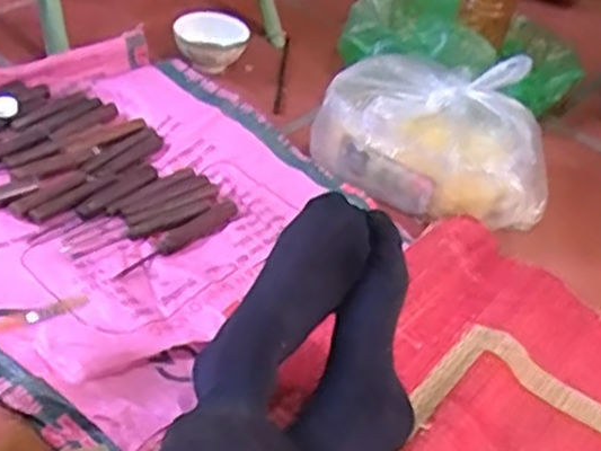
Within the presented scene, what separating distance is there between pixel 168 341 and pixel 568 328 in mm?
422

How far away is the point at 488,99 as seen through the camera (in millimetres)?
937

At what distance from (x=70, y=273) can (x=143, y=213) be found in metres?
0.121

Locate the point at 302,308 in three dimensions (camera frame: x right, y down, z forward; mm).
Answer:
(2, 68, 670)

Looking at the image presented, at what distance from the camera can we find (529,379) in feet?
2.665

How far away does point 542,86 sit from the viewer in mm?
1167

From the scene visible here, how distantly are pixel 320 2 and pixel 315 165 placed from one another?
50.2 centimetres

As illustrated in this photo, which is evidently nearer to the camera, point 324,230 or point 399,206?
point 324,230

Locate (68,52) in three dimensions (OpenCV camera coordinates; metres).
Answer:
(-0.313, -0.233, 1.097)

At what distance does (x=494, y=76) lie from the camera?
3.302ft

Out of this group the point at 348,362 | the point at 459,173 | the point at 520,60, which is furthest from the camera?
the point at 520,60

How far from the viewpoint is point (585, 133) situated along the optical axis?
1208mm

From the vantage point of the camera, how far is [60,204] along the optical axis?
907mm

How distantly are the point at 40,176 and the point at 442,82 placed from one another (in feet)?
1.594

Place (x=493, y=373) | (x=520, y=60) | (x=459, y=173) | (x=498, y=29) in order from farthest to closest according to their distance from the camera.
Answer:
(x=498, y=29) > (x=520, y=60) > (x=459, y=173) > (x=493, y=373)

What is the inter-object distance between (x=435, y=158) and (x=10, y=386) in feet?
1.600

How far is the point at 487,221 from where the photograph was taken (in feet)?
3.203

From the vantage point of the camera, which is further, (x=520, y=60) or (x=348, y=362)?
(x=520, y=60)

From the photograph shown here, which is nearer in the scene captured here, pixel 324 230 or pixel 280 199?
pixel 324 230

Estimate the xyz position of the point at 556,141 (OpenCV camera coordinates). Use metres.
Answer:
(0.370, -0.122, 1.185)

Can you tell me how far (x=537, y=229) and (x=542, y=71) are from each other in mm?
313

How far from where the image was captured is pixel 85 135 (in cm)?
100.1

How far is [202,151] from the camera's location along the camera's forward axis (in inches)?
39.48
